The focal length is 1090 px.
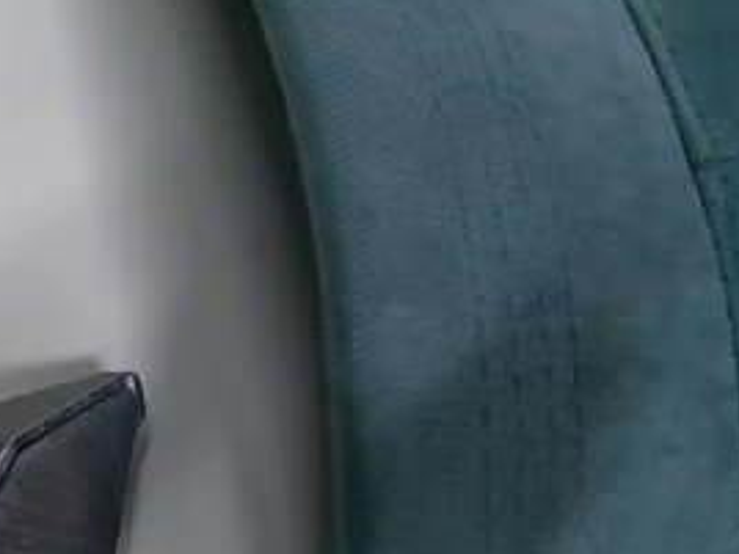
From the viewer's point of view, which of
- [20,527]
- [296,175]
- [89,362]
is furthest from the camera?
[296,175]

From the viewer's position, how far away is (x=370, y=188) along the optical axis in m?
0.110

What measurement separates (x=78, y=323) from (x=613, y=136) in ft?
0.240

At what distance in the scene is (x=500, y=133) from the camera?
0.415ft

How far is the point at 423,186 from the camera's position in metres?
0.115

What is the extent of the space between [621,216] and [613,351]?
1.7 centimetres

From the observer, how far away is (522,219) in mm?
125

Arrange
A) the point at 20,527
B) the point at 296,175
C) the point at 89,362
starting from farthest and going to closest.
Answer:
the point at 296,175 → the point at 89,362 → the point at 20,527

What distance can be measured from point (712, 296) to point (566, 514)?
3.9 cm

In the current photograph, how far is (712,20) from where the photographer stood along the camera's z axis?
157 mm

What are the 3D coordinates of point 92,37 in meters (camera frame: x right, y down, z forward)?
(-0.030, -0.026, 0.117)

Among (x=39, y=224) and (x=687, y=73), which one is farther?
(x=687, y=73)

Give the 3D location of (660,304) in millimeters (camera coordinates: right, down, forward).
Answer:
(37, 4, 139)

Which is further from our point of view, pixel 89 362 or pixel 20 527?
pixel 89 362

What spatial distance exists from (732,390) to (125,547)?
87mm

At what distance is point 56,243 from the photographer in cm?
10.3

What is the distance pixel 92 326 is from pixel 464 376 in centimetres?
3.9

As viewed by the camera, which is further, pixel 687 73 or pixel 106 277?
pixel 687 73

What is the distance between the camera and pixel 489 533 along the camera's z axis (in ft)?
0.385

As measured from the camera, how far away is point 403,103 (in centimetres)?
11.7

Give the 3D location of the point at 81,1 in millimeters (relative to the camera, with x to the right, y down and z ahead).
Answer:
(-31, -30, 118)

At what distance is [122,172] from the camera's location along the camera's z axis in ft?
0.373

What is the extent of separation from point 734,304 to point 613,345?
26 mm
